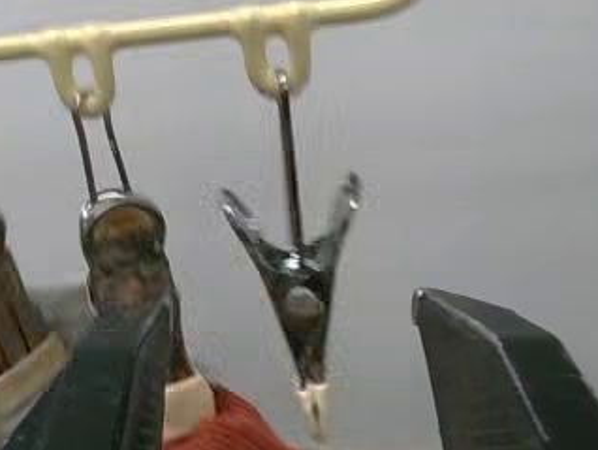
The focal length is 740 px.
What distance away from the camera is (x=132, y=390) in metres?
0.075

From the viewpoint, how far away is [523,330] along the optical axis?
0.087 meters

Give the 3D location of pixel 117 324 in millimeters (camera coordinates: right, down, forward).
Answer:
(-22, 12, 87)

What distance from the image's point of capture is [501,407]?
0.080 meters

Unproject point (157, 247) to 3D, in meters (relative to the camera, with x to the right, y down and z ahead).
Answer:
(-0.035, 0.005, 0.177)

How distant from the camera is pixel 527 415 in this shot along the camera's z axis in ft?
0.244

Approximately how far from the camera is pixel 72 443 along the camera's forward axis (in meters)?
0.067

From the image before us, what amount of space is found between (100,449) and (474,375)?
0.148 feet

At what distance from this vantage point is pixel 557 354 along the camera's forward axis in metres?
0.081

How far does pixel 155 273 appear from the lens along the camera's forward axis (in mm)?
176

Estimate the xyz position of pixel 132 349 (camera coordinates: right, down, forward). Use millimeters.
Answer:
(-19, 14, 80)

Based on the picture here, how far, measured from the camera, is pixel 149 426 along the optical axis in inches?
3.12

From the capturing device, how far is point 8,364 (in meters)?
0.188
